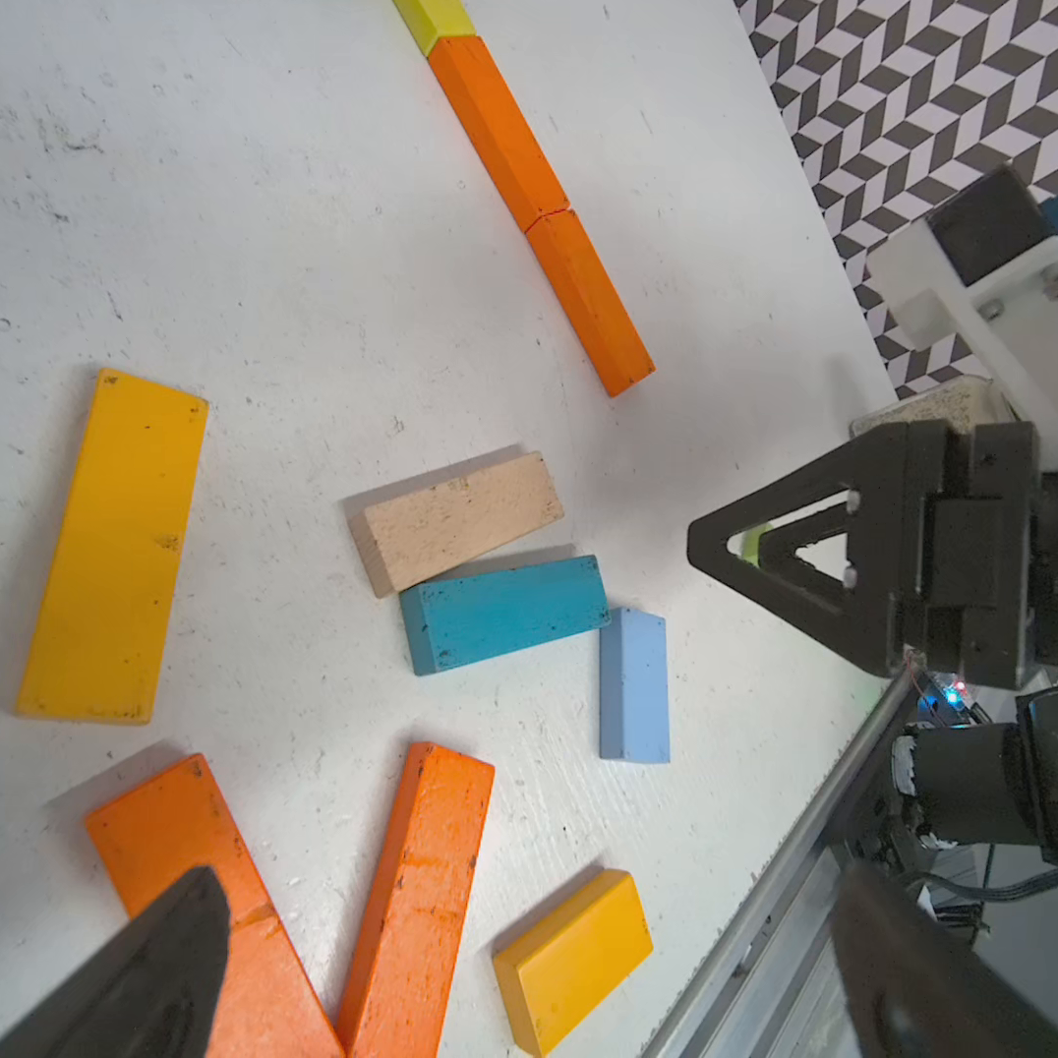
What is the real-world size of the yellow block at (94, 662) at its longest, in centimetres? around 8.8 cm
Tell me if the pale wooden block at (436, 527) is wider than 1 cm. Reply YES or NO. YES
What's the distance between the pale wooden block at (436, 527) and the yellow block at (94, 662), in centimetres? Straight line: 11.6 cm.
